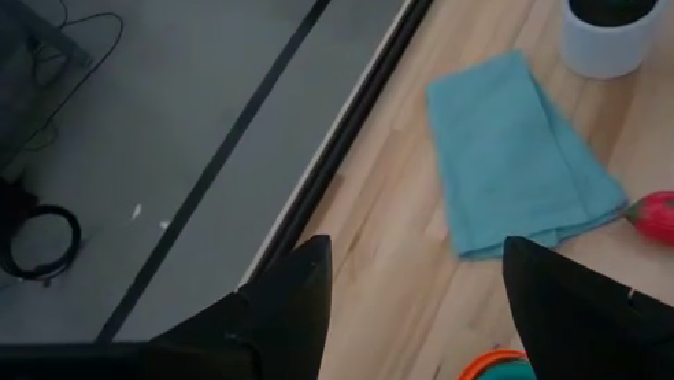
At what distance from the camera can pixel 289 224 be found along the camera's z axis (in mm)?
515

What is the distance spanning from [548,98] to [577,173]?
0.321 feet

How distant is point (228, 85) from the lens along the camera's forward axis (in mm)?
1964

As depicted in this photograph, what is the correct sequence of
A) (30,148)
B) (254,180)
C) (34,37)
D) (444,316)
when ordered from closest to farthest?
1. (444,316)
2. (254,180)
3. (30,148)
4. (34,37)

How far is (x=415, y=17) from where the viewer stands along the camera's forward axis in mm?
587

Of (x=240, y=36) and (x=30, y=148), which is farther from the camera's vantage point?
(x=30, y=148)

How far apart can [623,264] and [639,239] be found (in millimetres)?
28

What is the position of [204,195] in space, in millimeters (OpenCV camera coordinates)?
(-498, 20, 1741)

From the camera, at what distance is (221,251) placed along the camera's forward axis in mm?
1601

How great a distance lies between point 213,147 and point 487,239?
156.7 centimetres

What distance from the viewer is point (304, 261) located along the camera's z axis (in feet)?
0.30

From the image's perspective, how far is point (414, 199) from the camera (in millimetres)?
483

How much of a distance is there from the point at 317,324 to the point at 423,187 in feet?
1.33

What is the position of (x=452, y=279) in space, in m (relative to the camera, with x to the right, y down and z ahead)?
(0.115, 0.088, 0.431)

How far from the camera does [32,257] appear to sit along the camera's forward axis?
1890 mm

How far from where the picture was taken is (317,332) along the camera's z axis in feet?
0.30

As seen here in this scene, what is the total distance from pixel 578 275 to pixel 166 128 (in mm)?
2080

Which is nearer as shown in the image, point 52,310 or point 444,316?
point 444,316

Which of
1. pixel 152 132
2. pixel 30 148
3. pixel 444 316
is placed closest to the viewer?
pixel 444 316

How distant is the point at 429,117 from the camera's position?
0.51 meters

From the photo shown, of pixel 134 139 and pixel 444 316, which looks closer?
pixel 444 316

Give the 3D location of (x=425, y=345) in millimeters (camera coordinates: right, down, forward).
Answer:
(84, 146, 415)

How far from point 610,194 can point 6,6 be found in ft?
8.74
